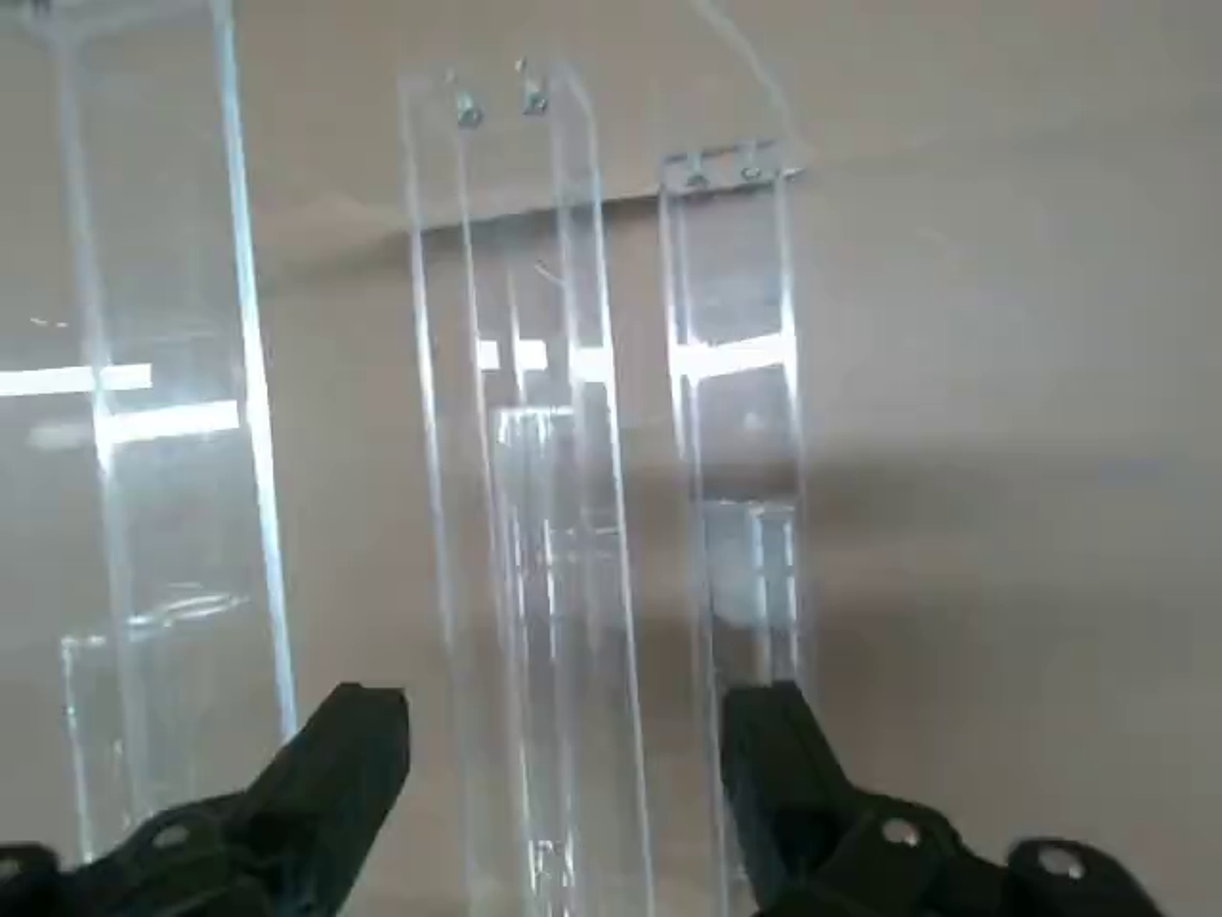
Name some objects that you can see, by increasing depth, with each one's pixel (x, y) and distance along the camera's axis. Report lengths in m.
1. clear acrylic holder: [722, 211], 0.284 m
2. clear acrylic holder: [516, 358], 0.307 m
3. clear acrylic holder: [186, 690], 0.359 m

